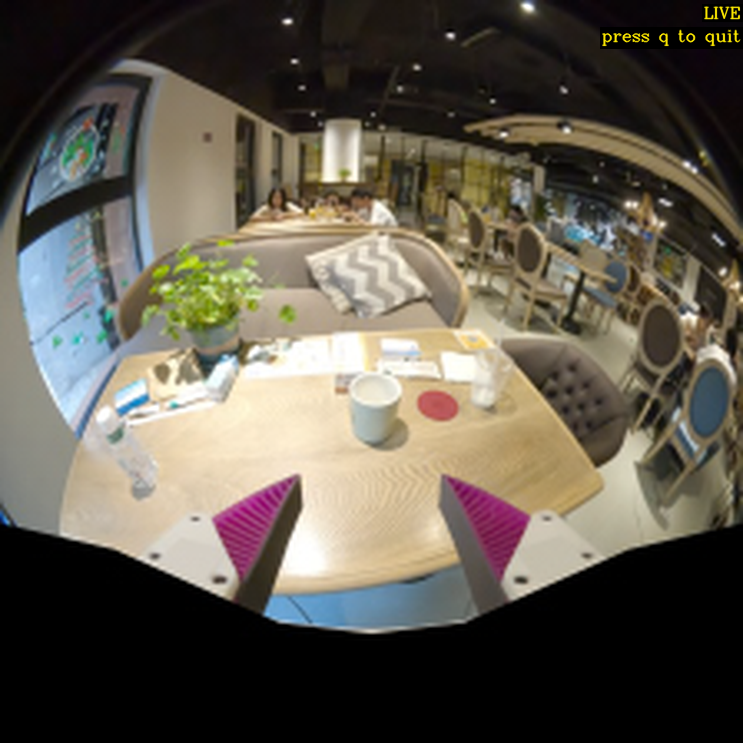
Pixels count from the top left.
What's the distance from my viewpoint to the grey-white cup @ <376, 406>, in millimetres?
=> The grey-white cup @ <376, 406> sits about 444 mm away.
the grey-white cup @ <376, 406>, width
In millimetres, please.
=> Looks like 75 mm.
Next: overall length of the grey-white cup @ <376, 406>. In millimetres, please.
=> It's about 128 mm long.
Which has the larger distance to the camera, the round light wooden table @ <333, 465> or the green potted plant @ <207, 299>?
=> I'd go with the green potted plant.
